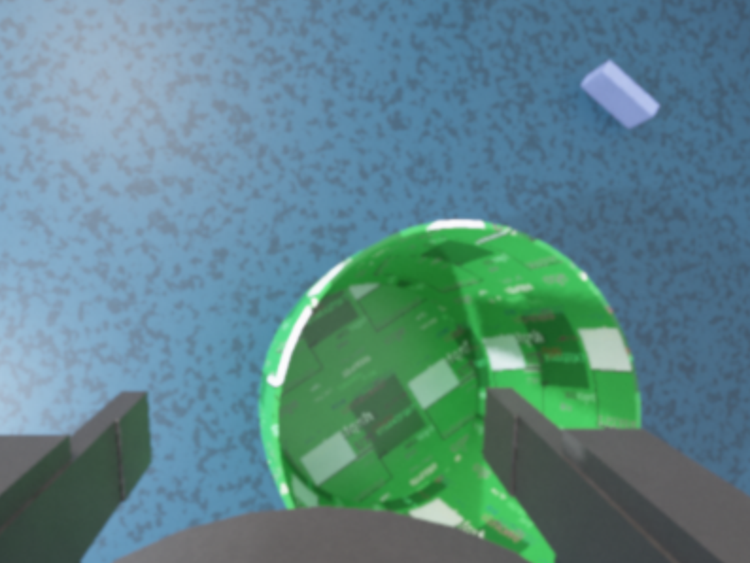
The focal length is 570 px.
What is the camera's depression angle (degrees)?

71

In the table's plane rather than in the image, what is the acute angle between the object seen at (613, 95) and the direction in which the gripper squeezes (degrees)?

36

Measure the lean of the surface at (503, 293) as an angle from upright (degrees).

5

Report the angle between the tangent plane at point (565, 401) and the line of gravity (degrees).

3

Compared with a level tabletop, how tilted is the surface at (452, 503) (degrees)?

80

